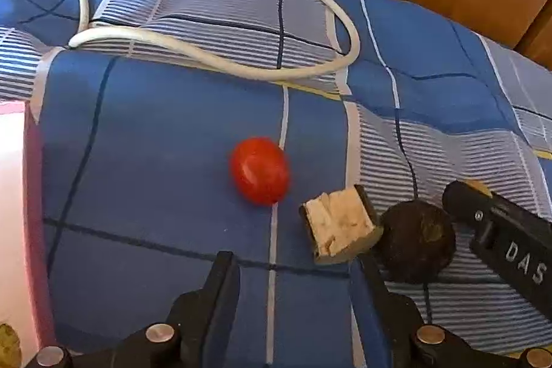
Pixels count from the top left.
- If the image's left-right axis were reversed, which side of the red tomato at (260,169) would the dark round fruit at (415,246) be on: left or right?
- Left.
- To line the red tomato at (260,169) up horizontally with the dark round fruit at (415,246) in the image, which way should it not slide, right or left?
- Left.
